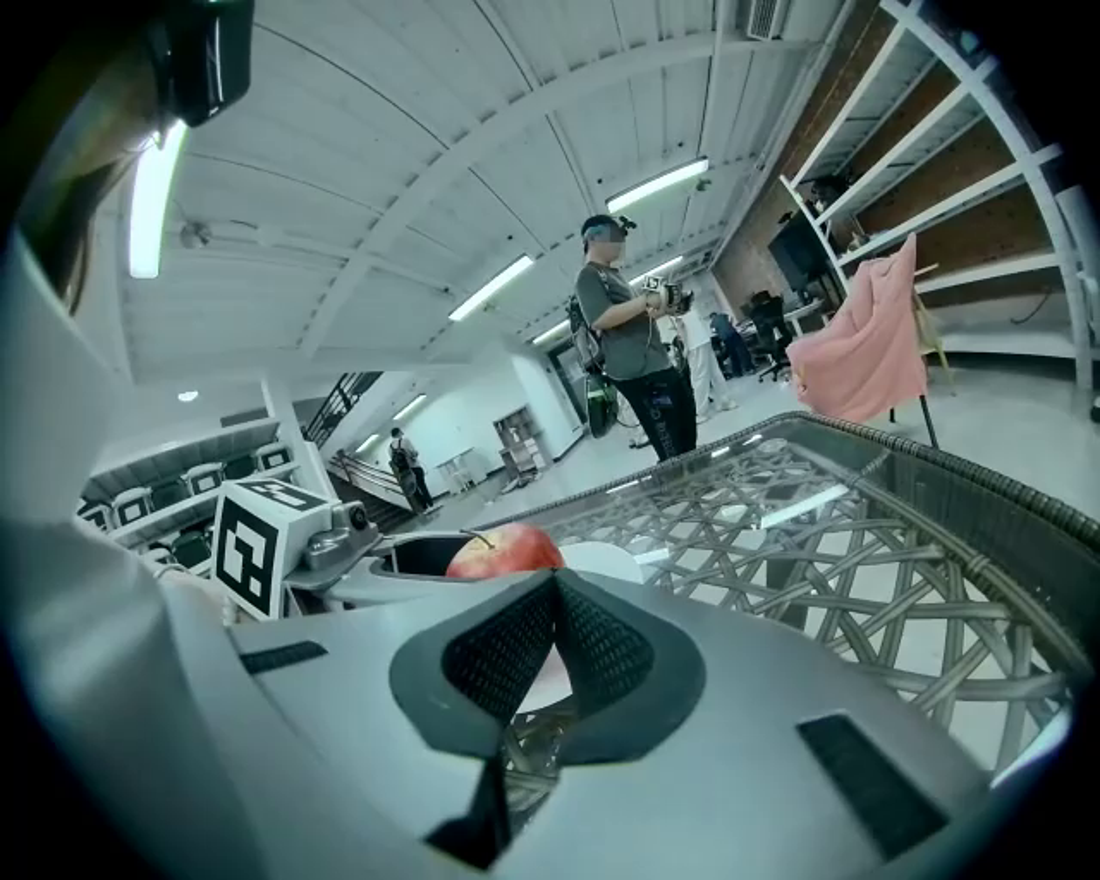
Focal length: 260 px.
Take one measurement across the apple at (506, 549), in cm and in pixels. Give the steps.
Physical size ≈ 6.6 cm
Endpoints: (453, 557), (554, 543)
Size in pixels = √((554 - 453)² + (557 - 543)²) = 102 px
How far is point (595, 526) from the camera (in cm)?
30.0
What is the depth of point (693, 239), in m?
3.990
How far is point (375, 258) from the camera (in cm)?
169.0
